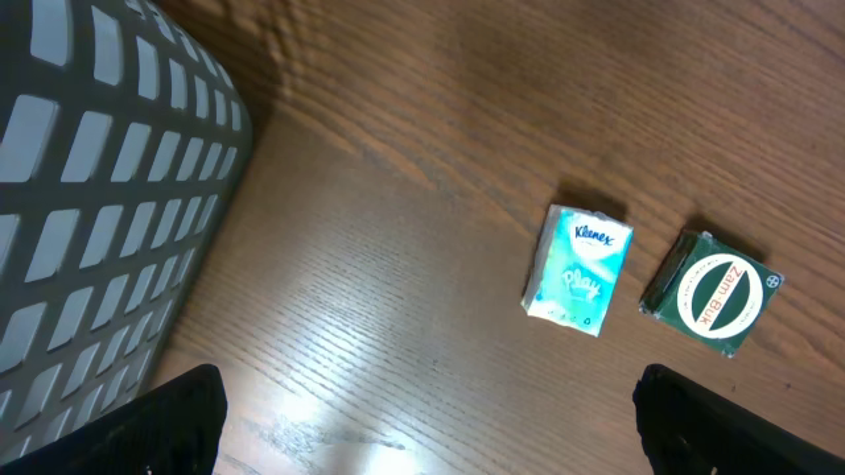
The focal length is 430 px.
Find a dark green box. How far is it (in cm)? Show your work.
Location: (710, 290)
Opposite edges: (687, 334), (735, 250)
Apparent span = √((735 − 687)² + (334 − 250)²) = 97 px
Real span ≈ 6.2 cm
Distance = focal length × real span / apparent span = 430 × 6.2 / 97 = 27.5 cm
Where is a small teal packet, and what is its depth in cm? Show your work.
Location: (585, 239)
Opposite edges: (558, 322), (593, 213)
Apparent span = √((593 − 558)² + (322 − 213)²) = 114 px
Real span ≈ 7.4 cm
Distance = focal length × real span / apparent span = 430 × 7.4 / 114 = 27.9 cm
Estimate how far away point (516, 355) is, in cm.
31.3
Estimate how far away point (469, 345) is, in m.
0.314
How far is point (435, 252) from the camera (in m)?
0.309
